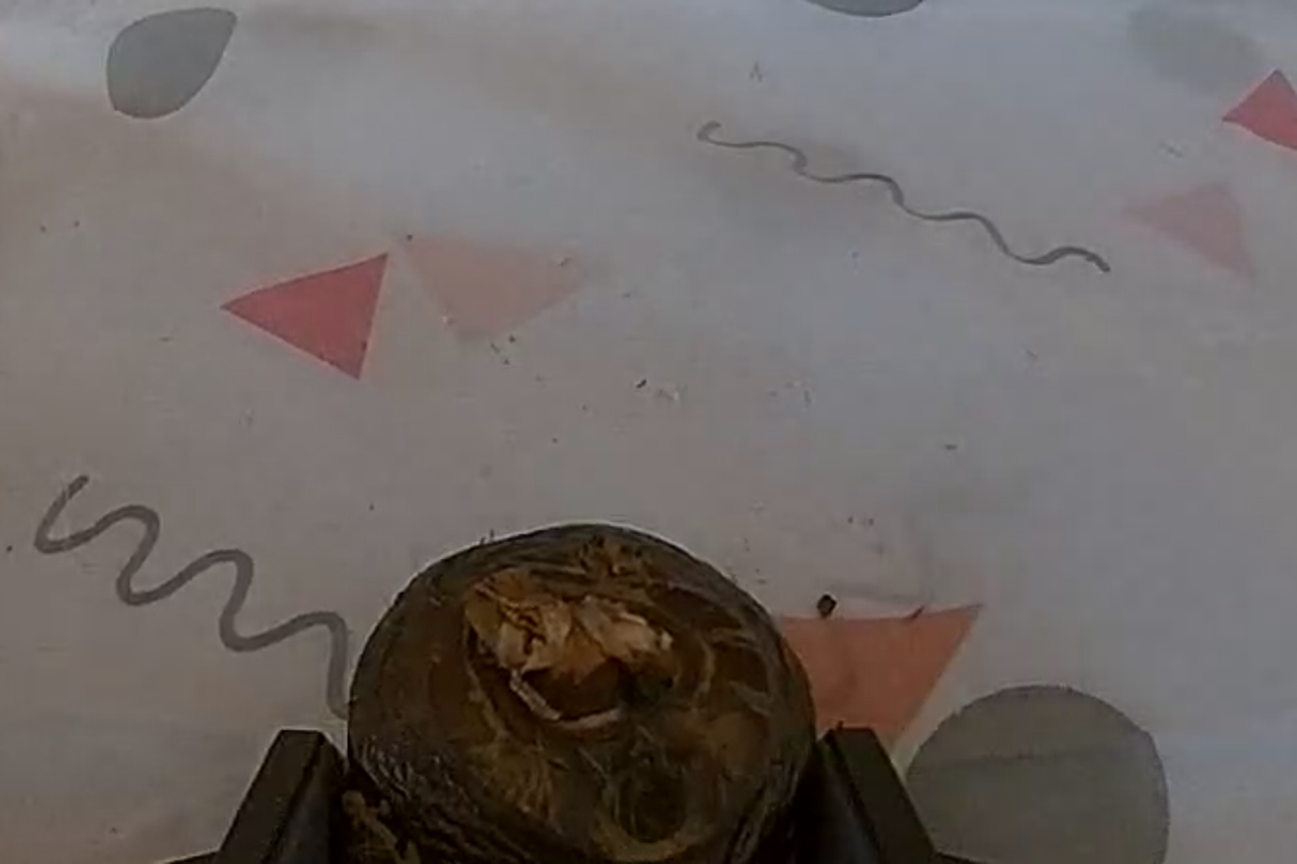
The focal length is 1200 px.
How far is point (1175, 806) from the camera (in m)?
0.11
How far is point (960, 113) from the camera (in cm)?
19.7
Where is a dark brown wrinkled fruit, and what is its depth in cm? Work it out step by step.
Location: (579, 729)
Endpoints: (350, 694), (794, 796)
Apparent span = √((794 - 350)² + (796 - 694)²) = 456 px
True span ≈ 4.3 cm
Depth = focal length · true span / apparent span = 1200 · 4.3 / 456 = 11.3 cm
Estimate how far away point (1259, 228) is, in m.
0.17
